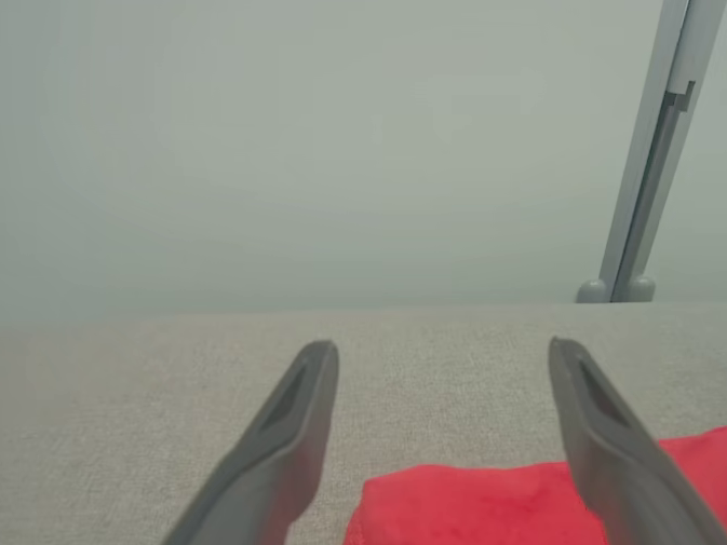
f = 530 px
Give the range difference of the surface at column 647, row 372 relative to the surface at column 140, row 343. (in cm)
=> -7.1 cm
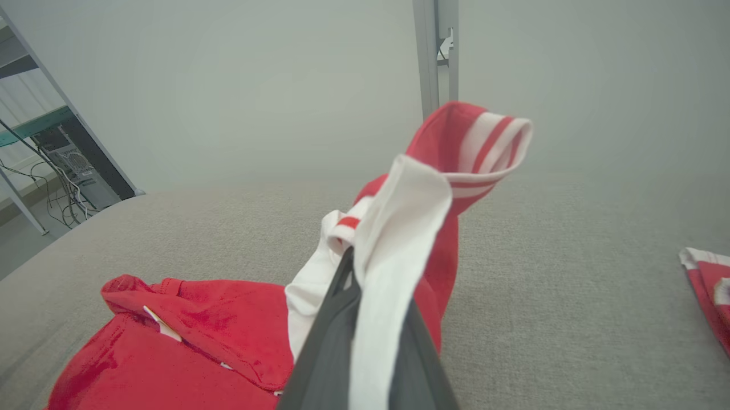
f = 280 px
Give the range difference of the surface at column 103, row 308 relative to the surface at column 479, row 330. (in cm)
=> 11.2 cm
